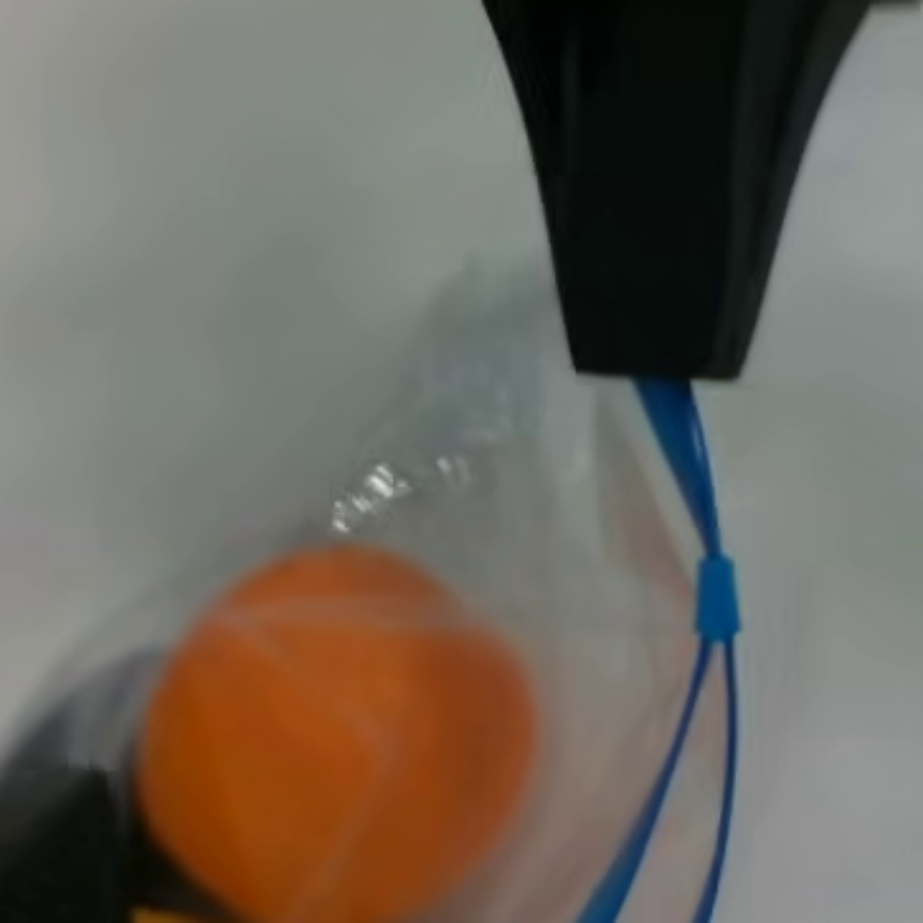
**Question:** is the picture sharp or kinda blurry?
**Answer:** it's pretty blurry overall, with soft, smeared detail in a lot of the frame.

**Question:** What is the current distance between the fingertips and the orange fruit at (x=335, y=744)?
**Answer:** 19.3 cm

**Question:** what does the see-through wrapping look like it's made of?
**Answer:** thin clear plastic

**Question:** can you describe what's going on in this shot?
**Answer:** a dark gripper finger comes down from the top, with a blue cord running from its tip through a small blue clasp. next to the cord there's a clear plastic bag with a round orange object in or behind it. the background is a plain pale grey surface, and something black pokes in at the lower left.

